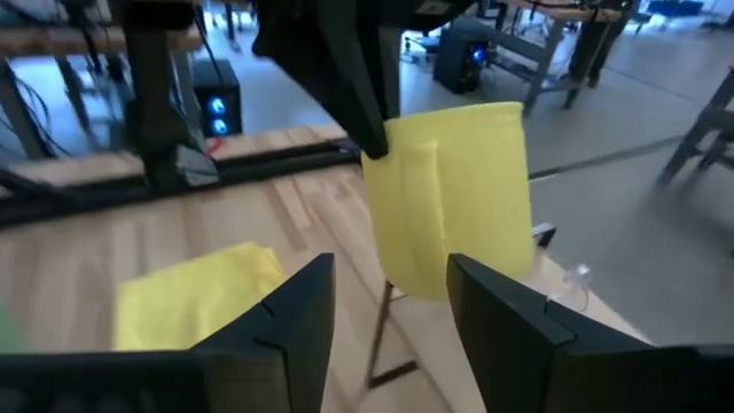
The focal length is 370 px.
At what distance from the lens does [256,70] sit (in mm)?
3793

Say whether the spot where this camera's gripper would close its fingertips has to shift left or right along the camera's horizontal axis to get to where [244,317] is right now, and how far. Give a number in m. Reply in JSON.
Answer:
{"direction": "left", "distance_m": 0.032}

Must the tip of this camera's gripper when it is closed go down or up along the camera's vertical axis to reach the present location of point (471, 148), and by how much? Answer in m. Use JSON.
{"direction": "up", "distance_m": 0.043}

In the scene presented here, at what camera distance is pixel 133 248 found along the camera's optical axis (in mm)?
555

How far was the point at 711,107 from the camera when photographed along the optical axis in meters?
2.305

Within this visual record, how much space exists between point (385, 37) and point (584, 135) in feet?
11.750

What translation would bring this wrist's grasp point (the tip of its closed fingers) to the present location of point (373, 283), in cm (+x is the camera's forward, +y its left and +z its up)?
(43.5, -0.1, -9.6)

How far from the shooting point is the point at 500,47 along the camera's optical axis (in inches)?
147.68

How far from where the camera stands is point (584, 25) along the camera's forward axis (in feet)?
11.463

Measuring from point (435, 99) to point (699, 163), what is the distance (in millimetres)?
2151

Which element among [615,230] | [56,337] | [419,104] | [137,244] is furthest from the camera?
[419,104]

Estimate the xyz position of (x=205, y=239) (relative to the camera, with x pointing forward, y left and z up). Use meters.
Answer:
(0.584, 0.251, -0.053)

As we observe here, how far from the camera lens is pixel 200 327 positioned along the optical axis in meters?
0.442

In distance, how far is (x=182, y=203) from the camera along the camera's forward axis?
2.121ft

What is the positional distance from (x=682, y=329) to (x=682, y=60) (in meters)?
4.774

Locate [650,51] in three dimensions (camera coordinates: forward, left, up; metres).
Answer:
(4.972, -3.849, 2.082)

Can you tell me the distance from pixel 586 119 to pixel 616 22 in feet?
3.199

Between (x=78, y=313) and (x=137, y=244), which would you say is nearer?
(x=78, y=313)

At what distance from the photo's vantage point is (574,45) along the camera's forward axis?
367.2 centimetres

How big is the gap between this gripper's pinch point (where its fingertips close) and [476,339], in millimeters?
29

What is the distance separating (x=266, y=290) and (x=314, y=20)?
1.363ft

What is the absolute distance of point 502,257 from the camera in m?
0.167

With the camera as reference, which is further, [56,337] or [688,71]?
[688,71]

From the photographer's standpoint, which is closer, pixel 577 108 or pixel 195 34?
pixel 195 34

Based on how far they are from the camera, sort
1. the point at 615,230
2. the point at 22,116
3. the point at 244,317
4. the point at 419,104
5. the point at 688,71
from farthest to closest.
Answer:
the point at 688,71, the point at 419,104, the point at 615,230, the point at 22,116, the point at 244,317

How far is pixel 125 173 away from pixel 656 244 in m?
2.568

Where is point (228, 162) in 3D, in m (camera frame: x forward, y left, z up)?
(0.727, 0.267, 0.084)
